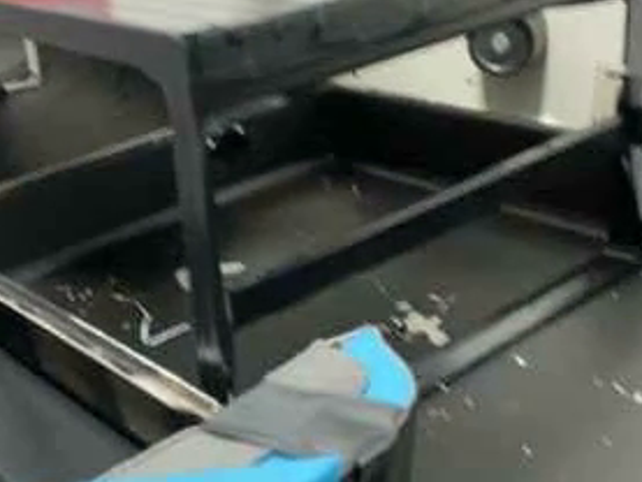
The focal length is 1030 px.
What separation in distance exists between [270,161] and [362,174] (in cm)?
5.4

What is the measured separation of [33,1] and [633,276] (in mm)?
279

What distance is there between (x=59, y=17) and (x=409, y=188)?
11.42 inches

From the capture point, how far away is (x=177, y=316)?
45.1 centimetres

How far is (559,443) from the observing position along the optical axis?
35.8 cm

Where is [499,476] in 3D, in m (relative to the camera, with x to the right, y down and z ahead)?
(0.057, 0.076, 0.343)

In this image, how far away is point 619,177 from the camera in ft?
1.525

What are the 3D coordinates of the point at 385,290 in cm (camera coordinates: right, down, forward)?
(2.9, 2.2, 46.4)

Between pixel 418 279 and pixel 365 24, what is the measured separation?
7.15 inches

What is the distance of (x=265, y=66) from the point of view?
0.951ft

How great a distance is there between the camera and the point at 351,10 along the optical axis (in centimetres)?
30.6

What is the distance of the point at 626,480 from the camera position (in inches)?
13.37

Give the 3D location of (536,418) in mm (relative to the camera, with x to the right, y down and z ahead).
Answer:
(75, 62, 371)

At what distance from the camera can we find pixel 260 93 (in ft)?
0.959

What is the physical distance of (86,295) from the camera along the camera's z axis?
474 mm

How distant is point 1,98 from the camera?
0.801 metres
